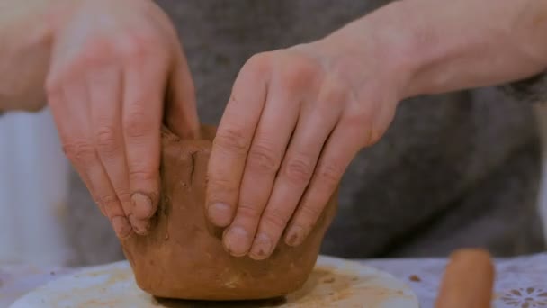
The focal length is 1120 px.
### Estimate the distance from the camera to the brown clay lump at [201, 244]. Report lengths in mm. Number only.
694

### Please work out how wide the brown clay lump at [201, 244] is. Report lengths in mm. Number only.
107

